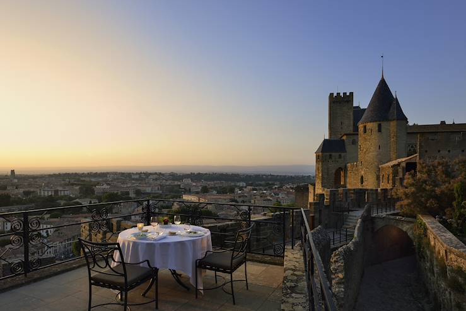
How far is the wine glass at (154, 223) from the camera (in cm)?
643.0
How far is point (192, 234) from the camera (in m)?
3.795
